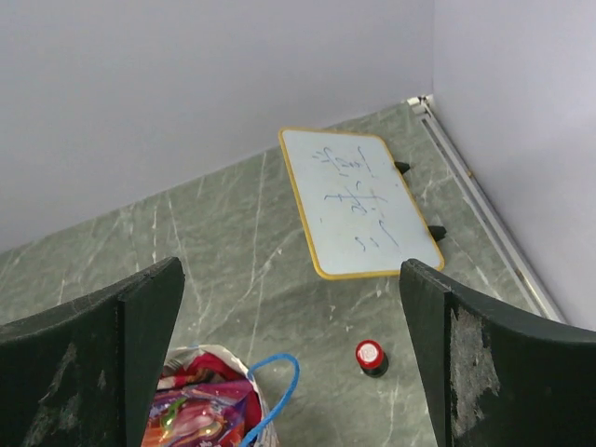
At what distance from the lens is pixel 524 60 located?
427 mm

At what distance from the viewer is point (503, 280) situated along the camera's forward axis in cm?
54.6

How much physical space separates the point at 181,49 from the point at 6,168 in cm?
43.5

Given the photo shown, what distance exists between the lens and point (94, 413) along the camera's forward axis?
0.084 meters

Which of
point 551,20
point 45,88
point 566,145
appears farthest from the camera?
point 45,88

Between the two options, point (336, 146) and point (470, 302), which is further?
point (336, 146)

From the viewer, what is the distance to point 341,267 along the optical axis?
19.30 inches

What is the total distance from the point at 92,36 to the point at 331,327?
579 mm

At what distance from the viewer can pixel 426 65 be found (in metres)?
0.715

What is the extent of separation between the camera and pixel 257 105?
2.364 ft

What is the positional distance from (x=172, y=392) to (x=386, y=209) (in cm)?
39.4

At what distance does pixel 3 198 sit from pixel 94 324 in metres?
0.904

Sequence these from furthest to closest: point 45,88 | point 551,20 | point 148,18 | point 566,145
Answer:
point 45,88 > point 148,18 > point 566,145 > point 551,20

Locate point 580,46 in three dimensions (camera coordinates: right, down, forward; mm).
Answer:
(259, -164, 340)

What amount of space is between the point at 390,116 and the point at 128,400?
75.7 centimetres

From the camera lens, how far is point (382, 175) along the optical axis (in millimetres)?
642

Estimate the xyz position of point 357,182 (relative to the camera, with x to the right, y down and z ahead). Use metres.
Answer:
(0.087, -0.063, 0.609)

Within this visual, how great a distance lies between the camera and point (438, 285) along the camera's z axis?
114mm

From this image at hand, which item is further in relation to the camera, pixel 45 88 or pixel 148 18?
pixel 45 88

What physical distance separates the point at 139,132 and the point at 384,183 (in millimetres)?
480

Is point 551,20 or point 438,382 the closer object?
point 438,382

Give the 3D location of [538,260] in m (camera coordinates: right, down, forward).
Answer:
(0.359, 0.061, 0.557)

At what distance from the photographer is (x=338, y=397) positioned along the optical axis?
0.523 metres
